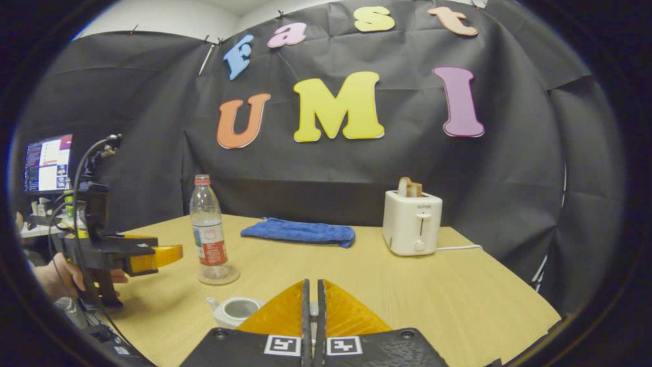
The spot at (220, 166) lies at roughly 41.0 in from the camera.
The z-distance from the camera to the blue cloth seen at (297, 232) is 24.8 in.
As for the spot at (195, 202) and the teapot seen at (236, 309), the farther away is the spot at (195, 202).
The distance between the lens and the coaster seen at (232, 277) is 13.8 in.
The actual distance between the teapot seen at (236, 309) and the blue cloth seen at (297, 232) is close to 17.3 in.
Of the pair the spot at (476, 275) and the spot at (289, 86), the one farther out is the spot at (289, 86).
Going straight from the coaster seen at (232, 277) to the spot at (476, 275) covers 20.7 in.
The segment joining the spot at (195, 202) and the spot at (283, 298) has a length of 12.1 in.
